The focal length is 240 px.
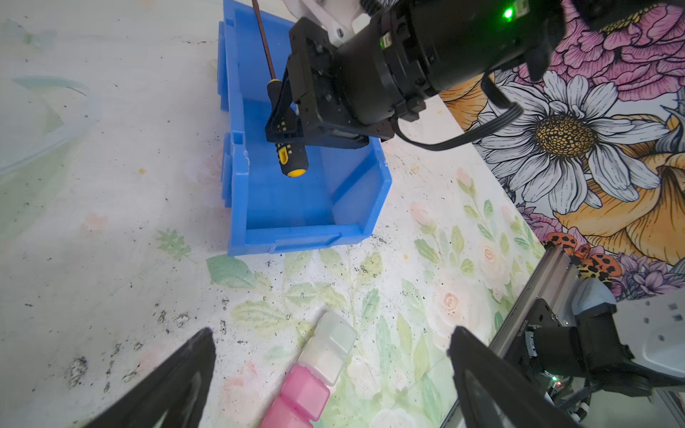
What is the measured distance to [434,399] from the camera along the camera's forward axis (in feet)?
0.92

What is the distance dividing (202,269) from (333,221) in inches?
6.15

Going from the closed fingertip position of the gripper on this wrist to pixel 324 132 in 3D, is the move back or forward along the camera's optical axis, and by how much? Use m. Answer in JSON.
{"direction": "forward", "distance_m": 0.073}

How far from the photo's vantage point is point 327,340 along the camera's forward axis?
238mm

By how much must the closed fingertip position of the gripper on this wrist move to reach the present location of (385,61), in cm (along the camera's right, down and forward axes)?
(3.0, -13.5, 5.2)

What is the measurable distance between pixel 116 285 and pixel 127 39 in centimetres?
28.7

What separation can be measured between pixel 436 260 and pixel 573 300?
34.4 centimetres

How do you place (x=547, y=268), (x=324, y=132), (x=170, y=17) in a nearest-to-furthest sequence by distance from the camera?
(x=324, y=132) → (x=170, y=17) → (x=547, y=268)

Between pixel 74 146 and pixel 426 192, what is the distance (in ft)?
1.49

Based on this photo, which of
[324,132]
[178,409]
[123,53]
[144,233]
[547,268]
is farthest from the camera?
[547,268]

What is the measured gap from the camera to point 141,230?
226mm

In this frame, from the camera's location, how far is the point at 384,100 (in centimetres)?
15.9

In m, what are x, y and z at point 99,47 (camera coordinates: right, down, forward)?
(-0.279, -0.177, 0.281)

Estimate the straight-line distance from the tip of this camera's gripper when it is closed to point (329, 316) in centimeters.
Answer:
17.0

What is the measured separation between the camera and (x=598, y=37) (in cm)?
43.0

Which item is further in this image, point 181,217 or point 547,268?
point 547,268

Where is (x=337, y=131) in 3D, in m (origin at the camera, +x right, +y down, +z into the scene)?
(0.000, -0.052, 0.172)

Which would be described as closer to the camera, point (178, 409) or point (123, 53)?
point (178, 409)

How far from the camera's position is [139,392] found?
0.06m

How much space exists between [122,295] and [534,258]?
65.8 cm

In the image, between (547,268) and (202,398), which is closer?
(202,398)

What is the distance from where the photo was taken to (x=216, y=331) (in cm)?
22.0

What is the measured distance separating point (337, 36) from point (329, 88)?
0.133ft

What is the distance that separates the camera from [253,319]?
0.775 feet

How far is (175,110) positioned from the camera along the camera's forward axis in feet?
0.94

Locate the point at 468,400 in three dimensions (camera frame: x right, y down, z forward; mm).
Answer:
(47, 65, 86)

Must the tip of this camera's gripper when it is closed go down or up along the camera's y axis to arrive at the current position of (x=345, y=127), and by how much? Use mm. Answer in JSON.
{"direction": "up", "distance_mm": 104}
